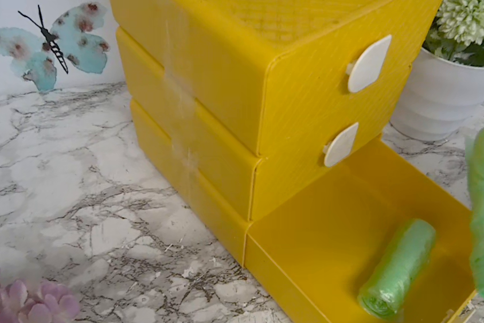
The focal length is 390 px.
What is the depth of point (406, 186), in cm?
40.3
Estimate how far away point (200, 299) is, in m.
0.372
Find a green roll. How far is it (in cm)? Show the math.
Location: (384, 293)
Endpoints: (372, 314), (424, 221)
Span in the image = sqrt((424 - 372)^2 + (314 - 221)^2) = 107 px
Real span ≈ 10.1 cm
Distance from the camera = focal length * real span / span in the image = 390 * 10.1 / 107 = 36.8 cm
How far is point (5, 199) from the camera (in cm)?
43.1
